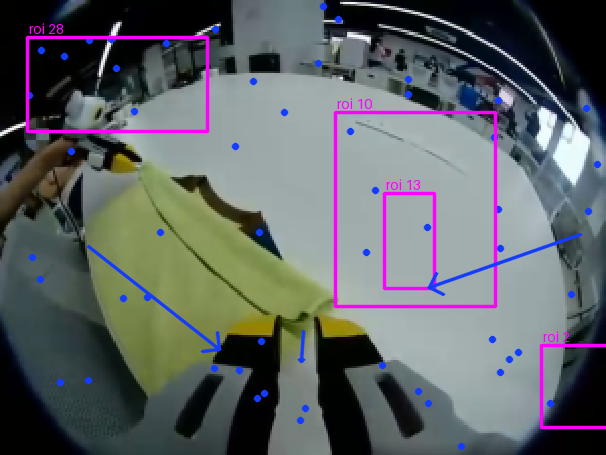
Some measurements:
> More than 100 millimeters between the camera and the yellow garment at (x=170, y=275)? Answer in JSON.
{"estimate": true}
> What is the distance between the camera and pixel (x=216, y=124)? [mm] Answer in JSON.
{"estimate_mm": 403}
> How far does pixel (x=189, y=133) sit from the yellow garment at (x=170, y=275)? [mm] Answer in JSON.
{"estimate_mm": 378}
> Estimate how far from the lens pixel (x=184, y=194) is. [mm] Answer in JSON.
{"estimate_mm": 222}
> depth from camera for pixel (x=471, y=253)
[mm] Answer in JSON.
{"estimate_mm": 183}
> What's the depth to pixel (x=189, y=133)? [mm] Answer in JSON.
{"estimate_mm": 386}
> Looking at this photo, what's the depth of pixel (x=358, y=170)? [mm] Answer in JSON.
{"estimate_mm": 277}
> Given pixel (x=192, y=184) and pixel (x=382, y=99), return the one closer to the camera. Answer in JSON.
{"estimate": "pixel (x=192, y=184)"}
